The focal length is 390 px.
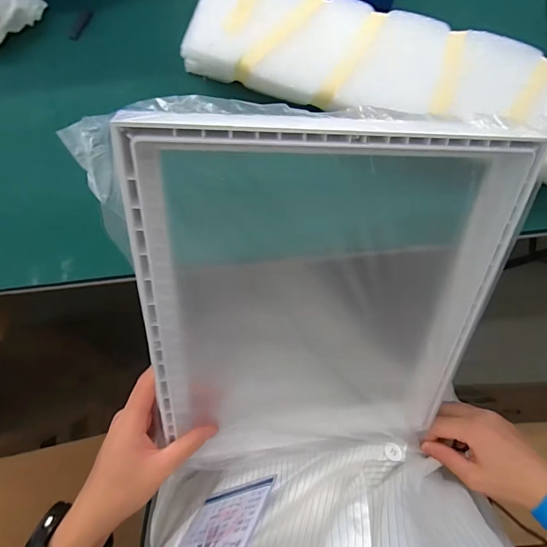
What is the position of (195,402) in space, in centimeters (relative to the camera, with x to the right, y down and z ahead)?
(-7.0, 11.9, 36.7)

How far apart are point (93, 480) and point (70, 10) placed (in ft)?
1.343

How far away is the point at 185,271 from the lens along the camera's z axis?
0.319 m

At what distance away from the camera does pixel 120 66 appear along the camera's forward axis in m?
0.359

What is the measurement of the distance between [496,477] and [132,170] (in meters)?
0.421

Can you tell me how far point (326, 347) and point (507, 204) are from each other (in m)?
0.205

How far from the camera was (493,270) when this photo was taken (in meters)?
0.299

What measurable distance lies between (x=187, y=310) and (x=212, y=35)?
0.219m

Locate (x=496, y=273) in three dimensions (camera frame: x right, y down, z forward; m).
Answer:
(0.183, -0.001, 0.301)

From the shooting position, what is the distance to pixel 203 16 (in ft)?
0.979

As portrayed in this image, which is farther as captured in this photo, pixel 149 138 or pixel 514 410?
pixel 514 410

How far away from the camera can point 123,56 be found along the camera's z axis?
1.178ft

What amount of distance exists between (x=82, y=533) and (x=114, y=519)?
0.024m

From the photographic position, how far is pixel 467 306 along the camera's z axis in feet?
1.063

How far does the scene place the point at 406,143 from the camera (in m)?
0.233

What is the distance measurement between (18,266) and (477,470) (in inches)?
18.38

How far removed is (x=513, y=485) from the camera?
360mm

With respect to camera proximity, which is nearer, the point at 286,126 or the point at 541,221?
the point at 286,126

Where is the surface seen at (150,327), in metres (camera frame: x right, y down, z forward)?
(-0.087, 0.038, 0.287)

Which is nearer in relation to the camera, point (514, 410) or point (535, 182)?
point (535, 182)

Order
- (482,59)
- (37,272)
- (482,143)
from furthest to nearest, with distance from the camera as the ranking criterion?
(37,272) → (482,59) → (482,143)

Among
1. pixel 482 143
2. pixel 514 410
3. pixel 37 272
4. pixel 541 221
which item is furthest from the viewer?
pixel 514 410

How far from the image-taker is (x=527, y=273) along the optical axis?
91.7 cm
